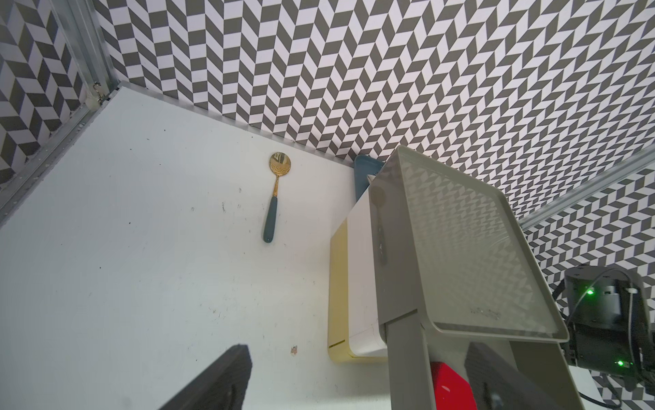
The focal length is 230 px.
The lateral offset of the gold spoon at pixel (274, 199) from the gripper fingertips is 133mm left.
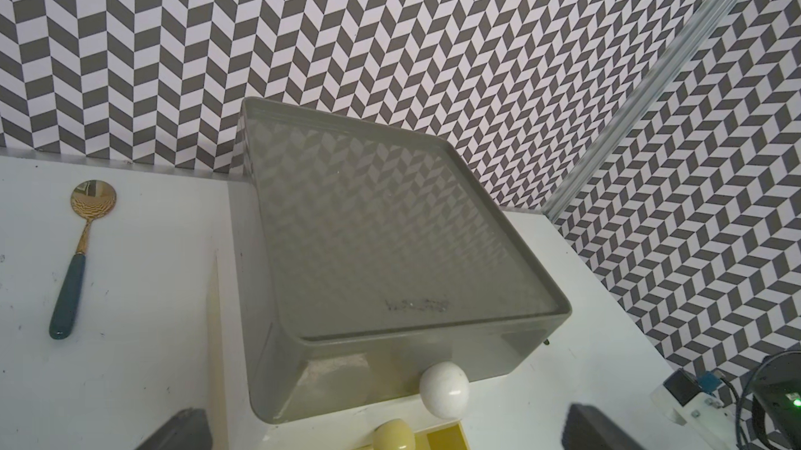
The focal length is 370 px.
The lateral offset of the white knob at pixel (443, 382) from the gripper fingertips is 41mm right.
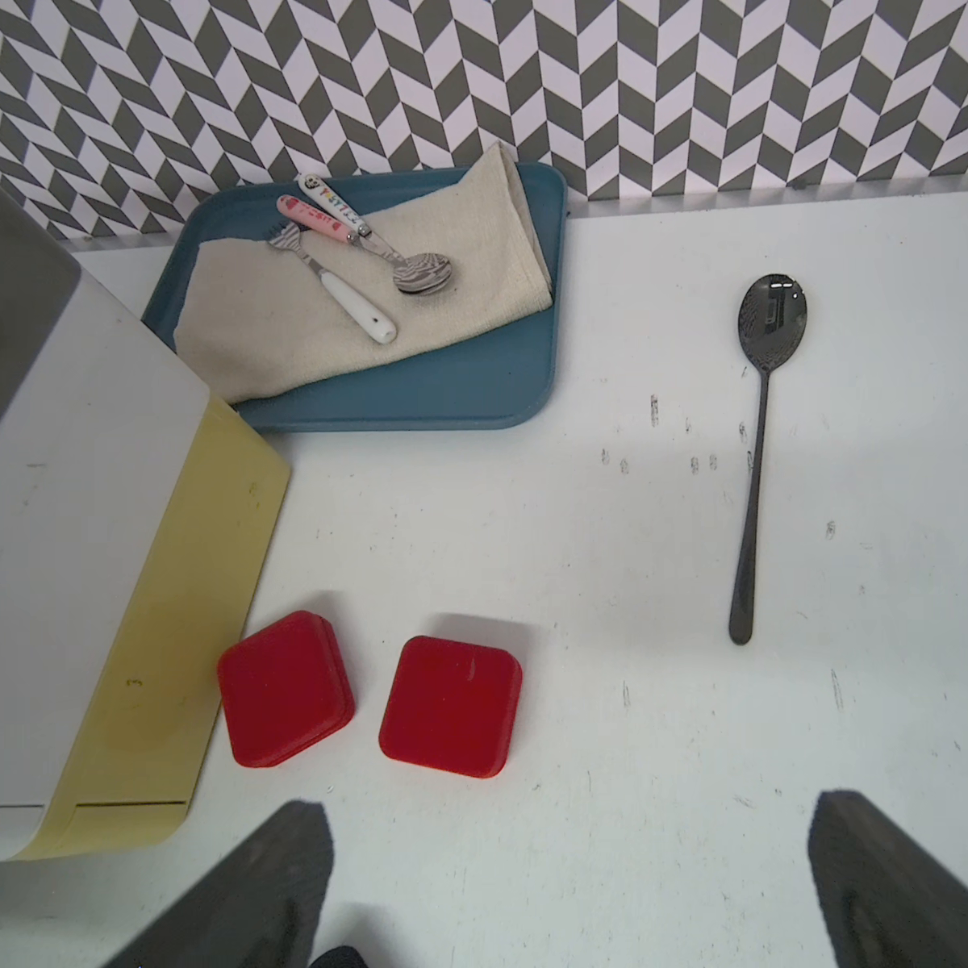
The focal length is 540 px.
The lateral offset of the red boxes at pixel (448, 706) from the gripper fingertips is 47mm left.
